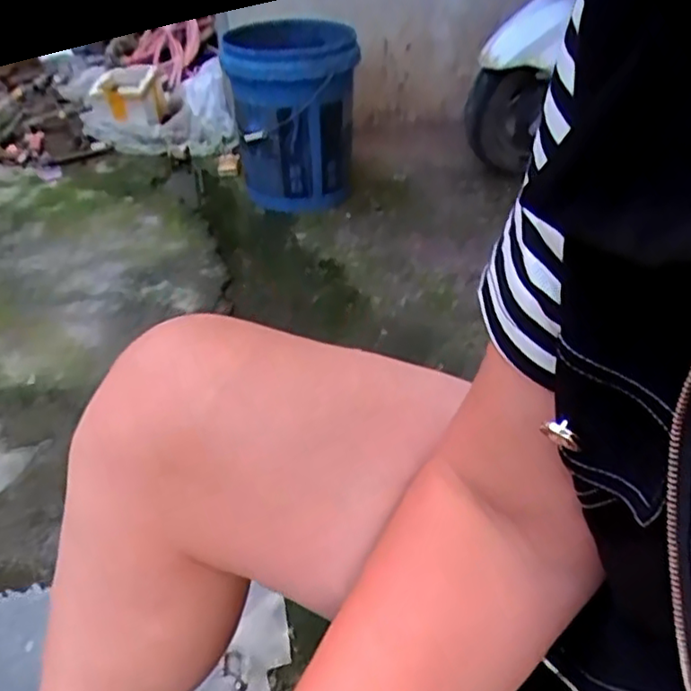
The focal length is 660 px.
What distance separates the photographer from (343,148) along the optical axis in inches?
60.41

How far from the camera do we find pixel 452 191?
167.4 centimetres

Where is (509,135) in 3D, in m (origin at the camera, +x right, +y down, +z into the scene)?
(0.397, -0.507, 1.591)

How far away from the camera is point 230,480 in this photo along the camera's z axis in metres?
0.350

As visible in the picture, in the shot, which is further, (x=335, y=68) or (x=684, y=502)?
(x=335, y=68)

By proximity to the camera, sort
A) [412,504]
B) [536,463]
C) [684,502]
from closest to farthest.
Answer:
[684,502]
[536,463]
[412,504]

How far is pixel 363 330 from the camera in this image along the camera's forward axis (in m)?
1.200

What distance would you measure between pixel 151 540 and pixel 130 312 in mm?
945

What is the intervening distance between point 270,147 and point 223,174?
35.0 cm

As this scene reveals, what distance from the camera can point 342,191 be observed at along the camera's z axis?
152.2 cm

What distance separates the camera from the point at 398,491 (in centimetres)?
37.0

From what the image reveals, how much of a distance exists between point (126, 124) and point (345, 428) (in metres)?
1.767

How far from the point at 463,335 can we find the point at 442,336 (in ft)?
0.122

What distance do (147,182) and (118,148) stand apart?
13.54 inches

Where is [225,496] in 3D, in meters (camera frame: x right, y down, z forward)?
(-0.064, 0.081, 0.350)

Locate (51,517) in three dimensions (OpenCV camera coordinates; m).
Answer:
(-0.406, 0.237, 0.904)

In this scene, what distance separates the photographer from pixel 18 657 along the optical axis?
2.370 feet

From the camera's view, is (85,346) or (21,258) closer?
(85,346)

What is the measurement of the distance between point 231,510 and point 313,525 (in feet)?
0.147

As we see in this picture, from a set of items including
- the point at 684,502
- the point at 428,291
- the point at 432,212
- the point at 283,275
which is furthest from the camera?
the point at 432,212

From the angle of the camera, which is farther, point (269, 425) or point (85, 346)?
point (85, 346)

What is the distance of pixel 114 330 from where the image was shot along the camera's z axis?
1.234 m

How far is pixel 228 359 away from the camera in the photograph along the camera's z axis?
0.363 meters
